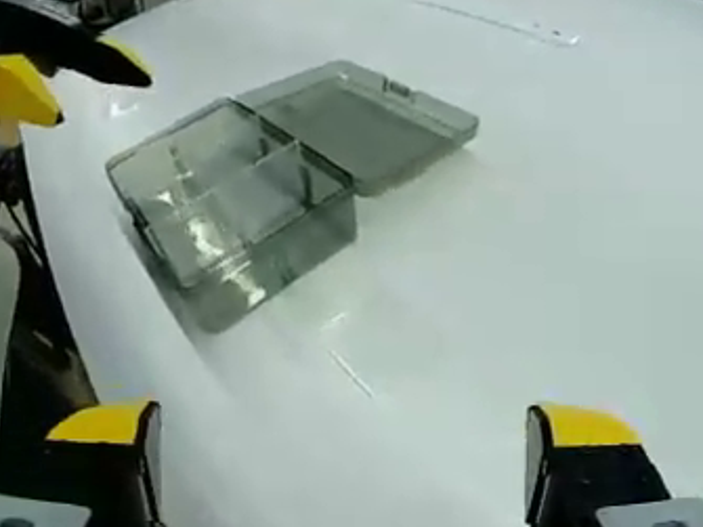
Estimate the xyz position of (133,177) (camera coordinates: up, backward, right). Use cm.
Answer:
(6.4, -31.1, -17.0)

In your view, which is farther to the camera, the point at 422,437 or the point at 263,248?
the point at 263,248

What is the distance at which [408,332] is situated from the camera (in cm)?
23.8

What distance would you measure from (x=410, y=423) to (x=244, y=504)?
0.089m

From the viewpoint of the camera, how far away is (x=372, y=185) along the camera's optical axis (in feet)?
0.850

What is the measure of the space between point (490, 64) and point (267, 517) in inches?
17.69

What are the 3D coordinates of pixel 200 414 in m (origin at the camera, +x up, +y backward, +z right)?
(-0.082, -0.216, -0.078)

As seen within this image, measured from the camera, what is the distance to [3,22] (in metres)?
0.179

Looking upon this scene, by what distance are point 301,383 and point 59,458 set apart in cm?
16.2

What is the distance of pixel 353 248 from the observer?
28.0cm

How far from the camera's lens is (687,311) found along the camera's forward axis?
217mm

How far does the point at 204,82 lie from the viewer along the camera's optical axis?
0.457 metres

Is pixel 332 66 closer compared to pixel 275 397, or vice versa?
pixel 275 397

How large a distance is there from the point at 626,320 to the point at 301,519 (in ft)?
0.669

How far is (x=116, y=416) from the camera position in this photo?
3.42 inches

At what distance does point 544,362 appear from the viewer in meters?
0.216

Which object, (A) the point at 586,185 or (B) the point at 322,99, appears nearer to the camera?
(A) the point at 586,185

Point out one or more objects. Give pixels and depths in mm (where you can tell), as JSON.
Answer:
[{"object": "white bench", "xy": [630, 183], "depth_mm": 291}, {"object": "clear lidded box", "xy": [242, 194]}]
